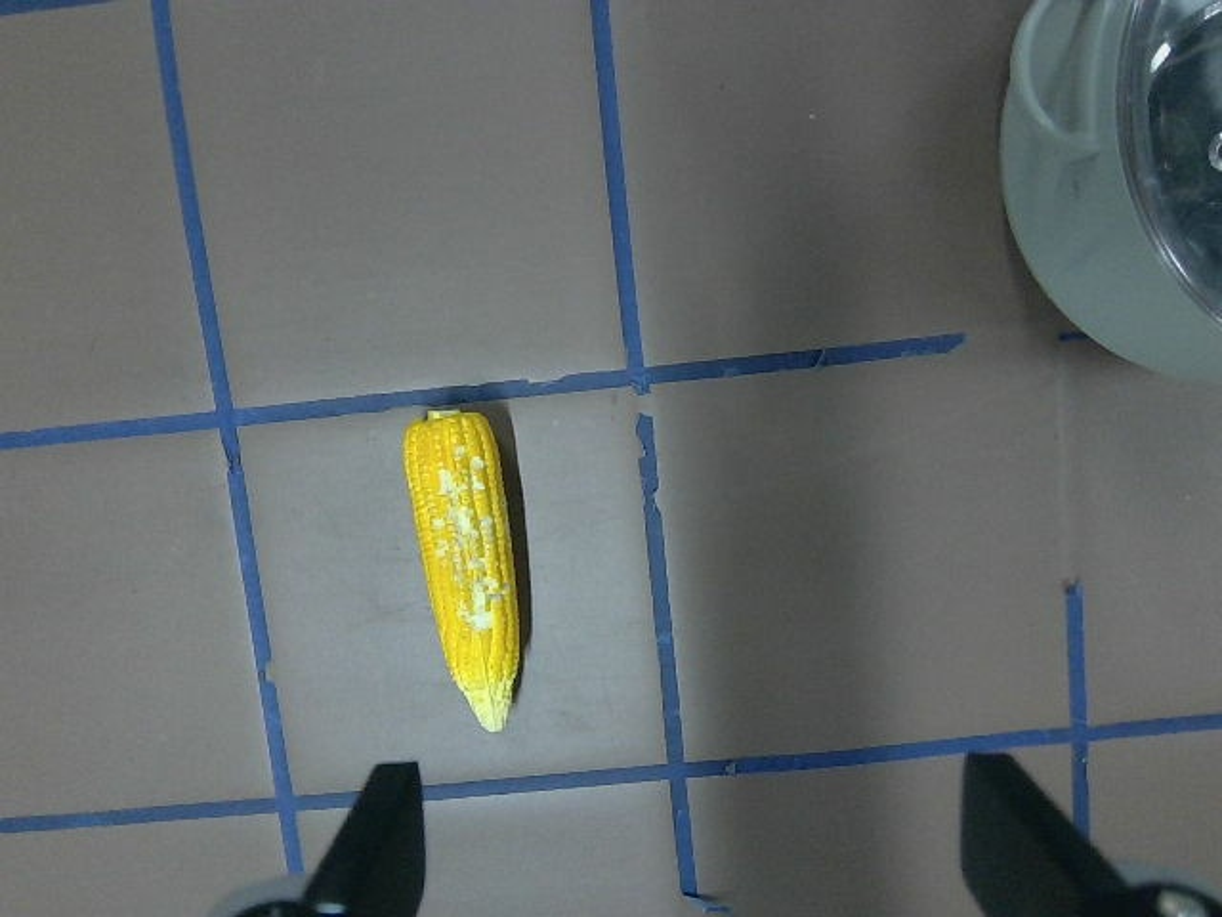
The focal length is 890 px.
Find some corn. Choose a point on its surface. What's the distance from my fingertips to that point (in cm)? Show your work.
Where the fingertips would meet: pixel (684, 779), depth: about 16.0 cm
Corn: pixel (451, 463), depth: about 46.3 cm
Ahead = object depth - fingertip depth = 46.3 - 16.0 = 30.3 cm
Right of the fingertips: about -9.9 cm
Down from the fingertips: about -5.7 cm
Total distance = sqrt(ahead^2 + right^2 + down^2) = sqrt(30.3^2 + (-9.9)^2 + (-5.7)^2) = 32.4 cm
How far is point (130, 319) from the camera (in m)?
0.502
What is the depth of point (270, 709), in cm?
53.2
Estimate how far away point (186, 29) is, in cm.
48.0
